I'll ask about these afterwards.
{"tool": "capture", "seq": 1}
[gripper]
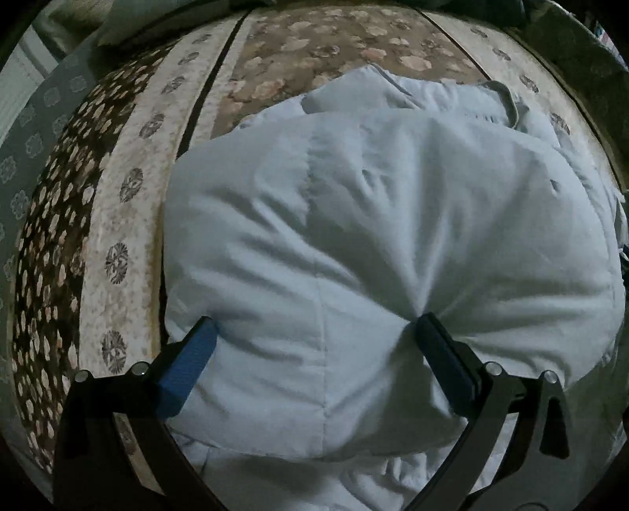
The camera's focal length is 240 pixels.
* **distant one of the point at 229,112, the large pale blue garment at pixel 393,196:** point at 229,112
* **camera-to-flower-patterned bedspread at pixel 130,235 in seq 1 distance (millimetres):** 213
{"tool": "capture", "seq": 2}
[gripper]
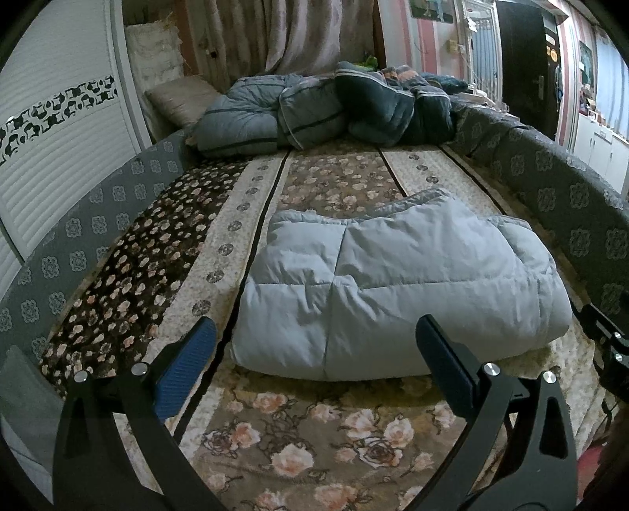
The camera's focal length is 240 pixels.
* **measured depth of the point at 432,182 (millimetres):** 733
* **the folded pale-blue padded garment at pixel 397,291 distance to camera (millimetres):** 267
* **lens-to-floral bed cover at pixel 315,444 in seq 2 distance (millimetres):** 215
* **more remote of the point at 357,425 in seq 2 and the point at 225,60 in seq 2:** point at 225,60 in seq 2
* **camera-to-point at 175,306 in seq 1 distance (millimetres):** 121
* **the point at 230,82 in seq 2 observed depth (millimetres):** 1621
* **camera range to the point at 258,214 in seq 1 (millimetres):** 113
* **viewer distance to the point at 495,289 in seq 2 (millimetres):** 245
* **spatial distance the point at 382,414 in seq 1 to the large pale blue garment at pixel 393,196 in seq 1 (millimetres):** 105
